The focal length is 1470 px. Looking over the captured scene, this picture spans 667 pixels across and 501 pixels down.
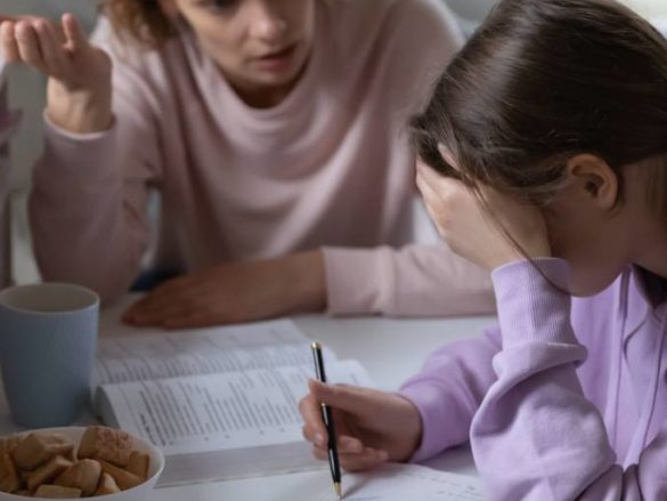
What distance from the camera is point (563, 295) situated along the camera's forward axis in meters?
1.10

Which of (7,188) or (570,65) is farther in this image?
(7,188)

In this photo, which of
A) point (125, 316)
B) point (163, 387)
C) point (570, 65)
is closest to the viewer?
point (570, 65)

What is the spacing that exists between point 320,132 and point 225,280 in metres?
0.31

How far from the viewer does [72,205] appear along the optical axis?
1703 millimetres

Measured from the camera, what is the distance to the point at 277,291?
64.0 inches

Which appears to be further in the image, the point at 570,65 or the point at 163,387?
the point at 163,387

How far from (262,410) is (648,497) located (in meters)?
0.45

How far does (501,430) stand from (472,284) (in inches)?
22.7

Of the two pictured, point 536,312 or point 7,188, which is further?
point 7,188

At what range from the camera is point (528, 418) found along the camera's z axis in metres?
1.04

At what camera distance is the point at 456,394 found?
1.31 meters

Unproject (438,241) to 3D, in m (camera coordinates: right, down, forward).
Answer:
(0.13, -0.01, 1.77)

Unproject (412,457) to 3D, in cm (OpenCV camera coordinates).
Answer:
(7, 18, 127)

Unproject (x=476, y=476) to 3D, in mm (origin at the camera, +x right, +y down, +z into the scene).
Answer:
(121, 191, 1248)

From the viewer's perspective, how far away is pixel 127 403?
4.37 ft

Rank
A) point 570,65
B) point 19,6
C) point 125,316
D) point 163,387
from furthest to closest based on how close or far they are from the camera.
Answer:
point 19,6 → point 125,316 → point 163,387 → point 570,65

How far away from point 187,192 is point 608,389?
2.55ft

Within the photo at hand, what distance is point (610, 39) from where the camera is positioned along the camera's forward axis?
1.07 metres

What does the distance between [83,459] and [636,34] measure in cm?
53

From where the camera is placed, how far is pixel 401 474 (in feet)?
4.05

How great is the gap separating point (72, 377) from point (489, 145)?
0.46 metres

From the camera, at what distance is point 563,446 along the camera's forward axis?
1.03m
